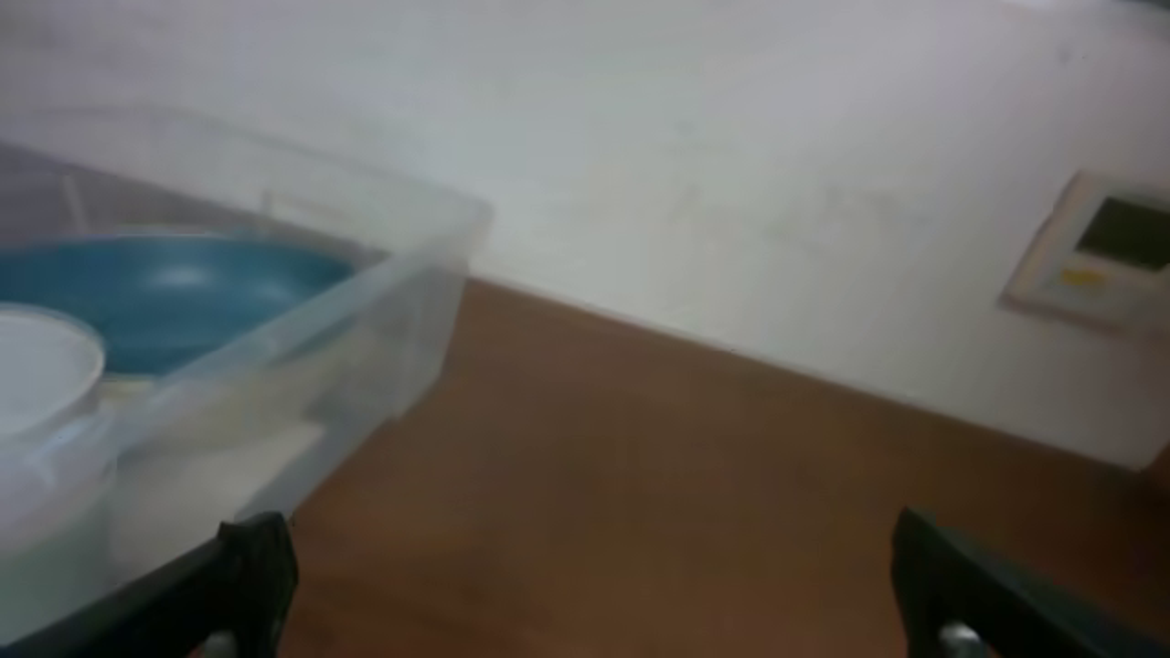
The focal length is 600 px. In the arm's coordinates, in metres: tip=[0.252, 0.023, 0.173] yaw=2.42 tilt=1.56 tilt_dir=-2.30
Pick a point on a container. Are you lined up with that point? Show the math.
Container: pixel (233, 432)
Where the gripper would land if lowered vertically: below the picture
Gap right in the picture: about -0.157 m
Gap up in the picture: about 0.195 m
Picture right, in the arm's axes = (cos(yaw), sin(yaw)) = (cos(2.42), sin(2.42)) = (-0.751, 0.661)
Picture up, in the arm's axes = (-sin(yaw), cos(yaw)) = (-0.661, -0.751)
Move = gap right * picture right + gap up * picture up = -0.157 * (-0.751, 0.661) + 0.195 * (-0.661, -0.751) = (-0.011, -0.250) m
New position = tip + move = (0.252, 0.023) + (-0.011, -0.250) = (0.241, -0.227) m
Length of the move = sqrt((-0.011)^2 + (-0.250)^2) = 0.250 m
Lined up (within 0.02 m)? 0.250 >= 0.02, so no
